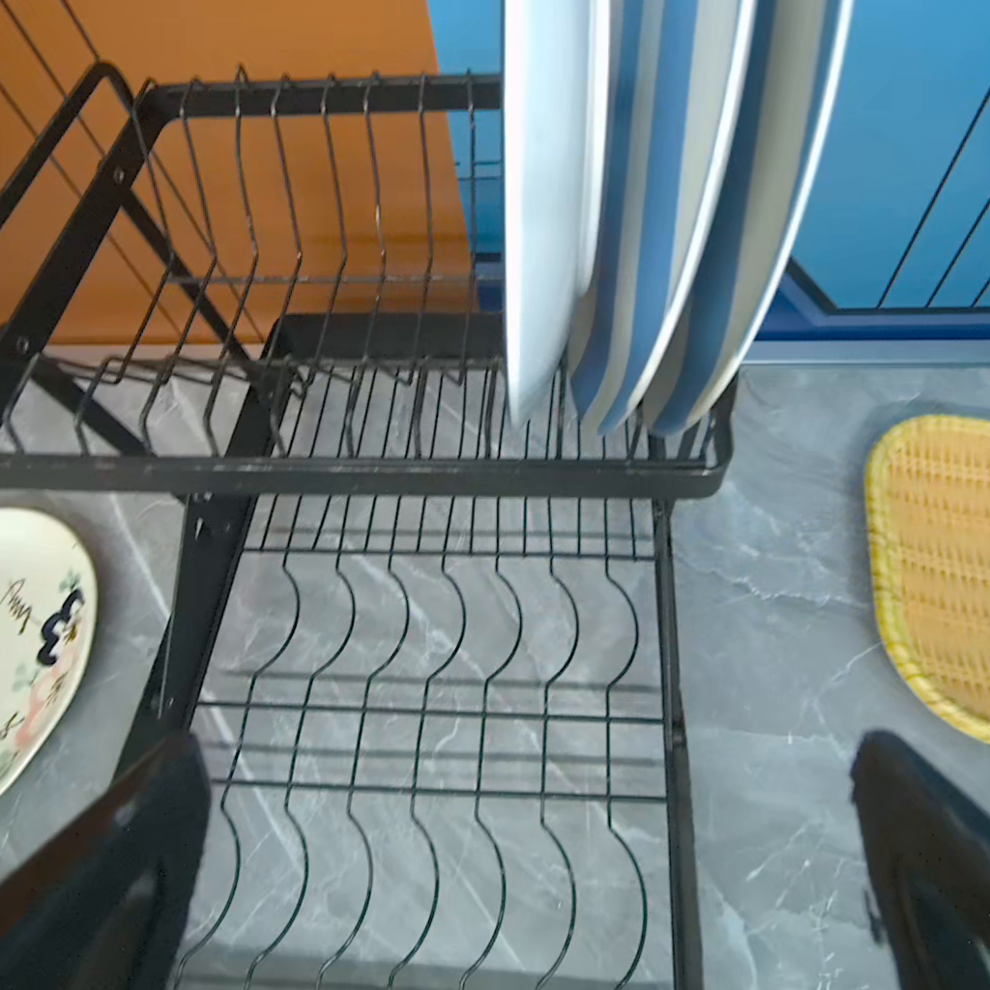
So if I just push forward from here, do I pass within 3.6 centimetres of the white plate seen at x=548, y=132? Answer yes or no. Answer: no
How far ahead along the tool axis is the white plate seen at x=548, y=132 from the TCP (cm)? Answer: 9.2
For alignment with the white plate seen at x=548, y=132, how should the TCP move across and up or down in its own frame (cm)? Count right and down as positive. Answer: 0.2, -7.3
